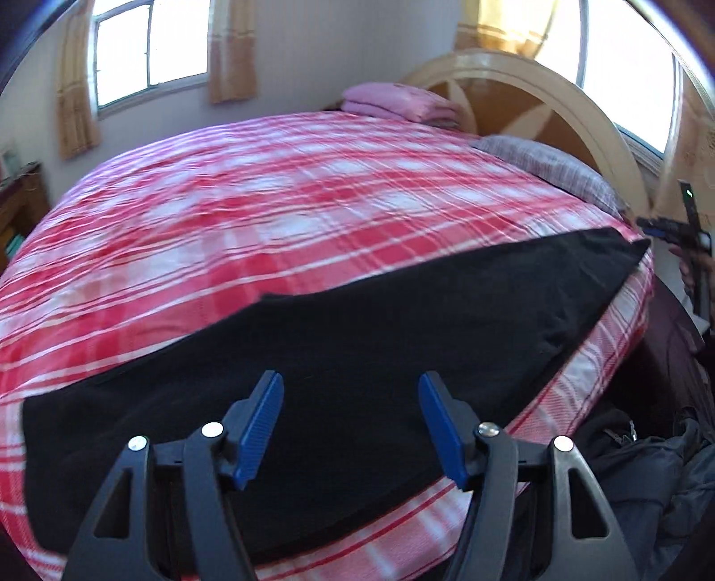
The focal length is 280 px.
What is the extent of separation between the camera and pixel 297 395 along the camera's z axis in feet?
0.53

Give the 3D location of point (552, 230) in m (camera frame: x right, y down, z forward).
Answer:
(0.330, -0.121, 0.341)

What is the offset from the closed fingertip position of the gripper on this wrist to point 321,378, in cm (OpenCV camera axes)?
(-1.8, 1.2, 3.9)

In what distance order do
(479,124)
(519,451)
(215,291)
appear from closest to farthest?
(519,451) → (215,291) → (479,124)

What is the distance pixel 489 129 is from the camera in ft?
3.48

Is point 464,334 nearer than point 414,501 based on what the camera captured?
No

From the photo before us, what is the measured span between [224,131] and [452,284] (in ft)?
3.59

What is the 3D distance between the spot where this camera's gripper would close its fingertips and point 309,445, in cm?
5.2

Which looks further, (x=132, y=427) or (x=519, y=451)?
(x=132, y=427)

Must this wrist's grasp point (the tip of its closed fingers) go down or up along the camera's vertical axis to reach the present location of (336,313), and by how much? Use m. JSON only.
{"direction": "up", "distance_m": 0.029}

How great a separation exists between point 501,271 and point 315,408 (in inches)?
9.21

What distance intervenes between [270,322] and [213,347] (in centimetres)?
4.3

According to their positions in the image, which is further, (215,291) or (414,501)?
(215,291)

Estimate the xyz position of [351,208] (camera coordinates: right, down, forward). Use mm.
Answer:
(4, -128, 351)

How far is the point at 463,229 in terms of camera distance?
0.33 m

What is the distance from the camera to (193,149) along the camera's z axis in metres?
0.63

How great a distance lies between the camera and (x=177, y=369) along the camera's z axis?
15.1cm

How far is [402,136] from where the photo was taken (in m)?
0.79

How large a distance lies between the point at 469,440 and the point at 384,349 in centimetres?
12.4

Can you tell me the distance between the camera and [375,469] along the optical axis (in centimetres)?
13.7

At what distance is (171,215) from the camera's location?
1.055ft

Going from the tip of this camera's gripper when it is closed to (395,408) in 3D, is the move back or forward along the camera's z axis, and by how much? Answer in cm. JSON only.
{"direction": "forward", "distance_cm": 3.2}

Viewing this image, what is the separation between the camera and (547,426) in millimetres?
160

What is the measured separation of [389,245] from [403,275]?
0.07 meters

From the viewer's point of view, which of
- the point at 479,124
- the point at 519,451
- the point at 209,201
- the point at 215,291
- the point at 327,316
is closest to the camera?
the point at 519,451

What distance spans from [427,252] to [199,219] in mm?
292

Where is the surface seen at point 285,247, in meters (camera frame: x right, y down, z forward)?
(-0.067, -0.060, 0.279)
